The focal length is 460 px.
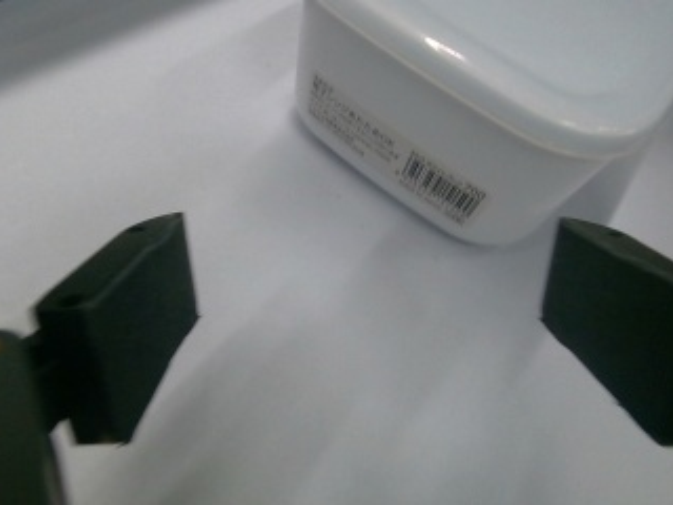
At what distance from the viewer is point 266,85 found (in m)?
0.189

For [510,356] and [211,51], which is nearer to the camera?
[510,356]

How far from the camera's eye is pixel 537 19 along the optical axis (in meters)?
0.121

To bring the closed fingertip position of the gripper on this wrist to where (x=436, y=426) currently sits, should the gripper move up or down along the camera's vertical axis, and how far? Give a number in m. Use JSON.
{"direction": "down", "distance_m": 0.047}

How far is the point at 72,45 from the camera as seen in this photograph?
0.591 ft

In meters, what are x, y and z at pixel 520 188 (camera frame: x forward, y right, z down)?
(0.127, 0.051, -0.018)

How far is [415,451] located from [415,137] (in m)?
0.089

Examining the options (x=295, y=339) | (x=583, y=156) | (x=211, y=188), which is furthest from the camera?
(x=211, y=188)

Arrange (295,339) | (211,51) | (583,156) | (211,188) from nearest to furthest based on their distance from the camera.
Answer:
(583,156) → (295,339) → (211,188) → (211,51)

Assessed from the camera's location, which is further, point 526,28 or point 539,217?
point 539,217

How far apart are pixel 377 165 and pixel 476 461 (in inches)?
3.72

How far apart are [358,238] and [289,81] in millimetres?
81

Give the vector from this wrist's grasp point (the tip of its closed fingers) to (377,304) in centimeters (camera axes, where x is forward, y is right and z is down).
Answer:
(3.4, 0.3, 1.4)

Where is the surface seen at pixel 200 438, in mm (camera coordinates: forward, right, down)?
(117, -35, 48)

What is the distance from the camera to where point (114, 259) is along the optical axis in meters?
0.079

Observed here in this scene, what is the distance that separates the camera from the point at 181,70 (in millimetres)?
184

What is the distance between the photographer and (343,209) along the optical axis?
163 mm

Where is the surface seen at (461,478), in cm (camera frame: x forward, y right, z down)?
(12.3, 3.4, 6.1)

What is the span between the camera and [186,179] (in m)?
0.157

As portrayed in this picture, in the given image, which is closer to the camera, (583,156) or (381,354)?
(583,156)

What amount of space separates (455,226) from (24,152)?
0.145 meters

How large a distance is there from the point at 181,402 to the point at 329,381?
4.0 centimetres

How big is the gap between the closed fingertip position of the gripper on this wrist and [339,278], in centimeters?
3.8

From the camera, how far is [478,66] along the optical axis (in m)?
0.109

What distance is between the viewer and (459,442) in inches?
5.03

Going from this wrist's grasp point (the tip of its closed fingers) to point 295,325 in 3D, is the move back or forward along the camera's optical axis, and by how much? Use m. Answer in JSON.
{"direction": "forward", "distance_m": 0.026}
